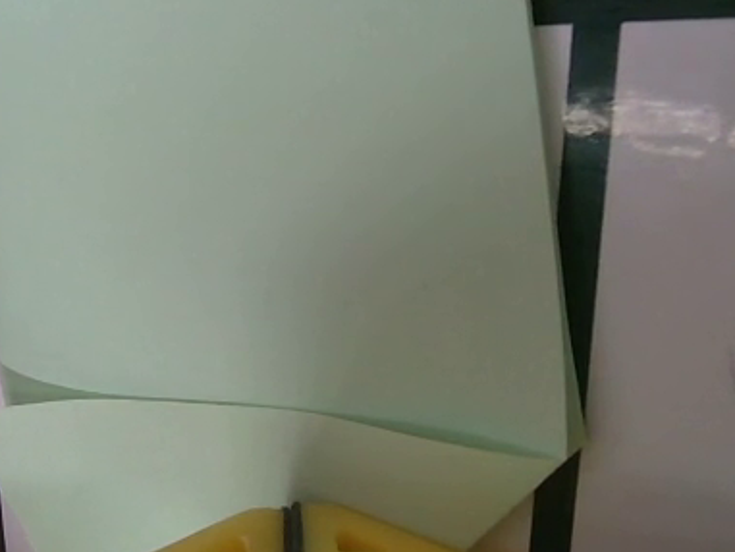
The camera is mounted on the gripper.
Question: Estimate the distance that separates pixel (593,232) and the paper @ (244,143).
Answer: 40 mm

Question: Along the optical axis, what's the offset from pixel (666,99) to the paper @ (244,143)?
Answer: 23 mm

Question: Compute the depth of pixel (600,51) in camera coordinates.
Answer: 66 mm

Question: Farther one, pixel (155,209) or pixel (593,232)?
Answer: Pixel (155,209)

